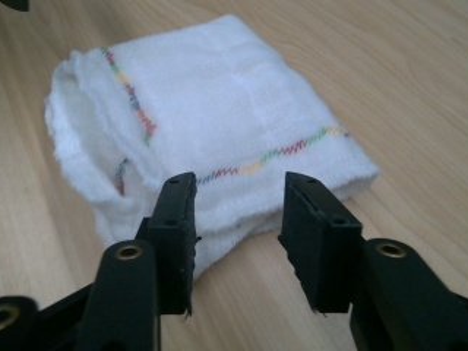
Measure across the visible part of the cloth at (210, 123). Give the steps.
Actual size ≈ 13.0 cm
Edge pixels: (80, 193), (300, 77)
Apparent size = √((300 - 80)² + (193 - 77)²) = 249 px
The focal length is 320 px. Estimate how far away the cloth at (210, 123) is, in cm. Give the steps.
Distance from the camera = focal length × actual size / apparent size = 320 × 13.0 / 249 = 16.7 cm
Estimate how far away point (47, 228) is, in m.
0.155
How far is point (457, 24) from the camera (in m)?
0.281
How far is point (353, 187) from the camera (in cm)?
16.2
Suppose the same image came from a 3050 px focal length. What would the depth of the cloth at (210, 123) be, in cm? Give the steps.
Distance from the camera = focal length × actual size / apparent size = 3050 × 13.0 / 249 = 159.2 cm
